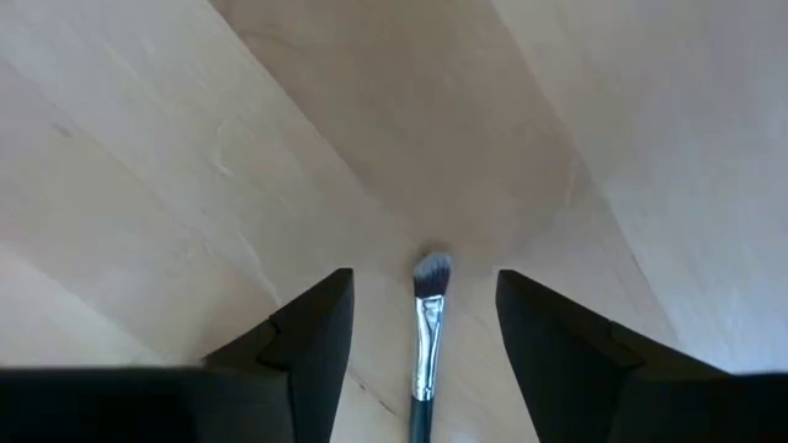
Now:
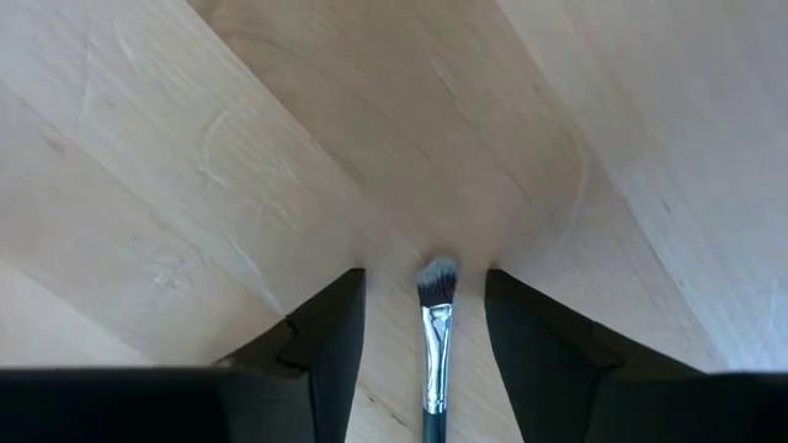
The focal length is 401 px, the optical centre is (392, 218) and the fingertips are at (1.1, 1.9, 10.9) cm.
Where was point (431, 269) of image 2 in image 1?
[428, 262]
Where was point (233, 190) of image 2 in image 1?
[240, 181]
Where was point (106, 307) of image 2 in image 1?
[103, 293]
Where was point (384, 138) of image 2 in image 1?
[385, 139]
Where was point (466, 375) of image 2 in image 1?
[451, 362]
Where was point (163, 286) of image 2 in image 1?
[162, 272]
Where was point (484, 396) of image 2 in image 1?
[467, 382]
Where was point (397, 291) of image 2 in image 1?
[391, 281]
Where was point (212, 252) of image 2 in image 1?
[215, 241]
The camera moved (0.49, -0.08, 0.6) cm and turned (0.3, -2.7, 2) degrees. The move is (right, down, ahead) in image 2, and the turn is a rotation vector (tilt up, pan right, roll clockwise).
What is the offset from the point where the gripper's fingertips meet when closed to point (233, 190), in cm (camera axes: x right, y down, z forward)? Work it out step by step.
Match in image 1: (240, 181)
Lens distortion: small
Corrected for the turn = (240, 181) rotated by (-0.3, 2.7, -2) degrees = (260, 189)
Shift in x = 260 − 233 = 27 px
Pixels from centre = 260 − 392 = -132 px
Depth = (focal length × move right − pixels from centre × move ahead) ÷ shift = (401 × 0.49 − (-132) × 0.6) ÷ 27 = (196.49 − (-79.2)) ÷ 27 = 275.69 ÷ 27 = 10.2 cm
Right of the camera = (x − centre x) × depth ÷ focal length = (233 − 392) × 10.2 ÷ 401 = -4.0 cm
Down from the camera = (y − centre y) × depth ÷ focal length = (190 − 218) × 10.2 ÷ 401 = -0.7 cm
From the fingertips = (right, down, depth) − fingertips = (-4.0, -0.7, 10.2) − (1.1, 1.9, 10.9) = (-5.1, -2.6, -0.7) cm
Between the fingers? no
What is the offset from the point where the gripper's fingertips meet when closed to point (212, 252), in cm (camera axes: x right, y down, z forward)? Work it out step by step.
Match in image 1: (215, 241)
Lens distortion: small
Corrected for the turn = (215, 241) rotated by (-0.3, 2.7, -2) degrees = (238, 248)
Shift in x = 238 − 212 = 26 px
Pixels from centre = 238 − 392 = -154 px
Depth = (focal length × move right − pixels from centre × move ahead) ÷ shift = (401 × 0.49 − (-154) × 0.6) ÷ 26 = (196.49 − (-92.4)) ÷ 26 = 288.89 ÷ 26 = 11.1 cm
Right of the camera = (x − centre x) × depth ÷ focal length = (212 − 392) × 11.1 ÷ 401 = -5.0 cm
Down from the camera = (y − centre y) × depth ÷ focal length = (252 − 218) × 11.1 ÷ 401 = 0.9 cm
From the fingertips = (right, down, depth) − fingertips = (-5.0, 0.9, 11.1) − (1.1, 1.9, 10.9) = (-6.1, -1.0, 0.2) cm
Between the fingers? no
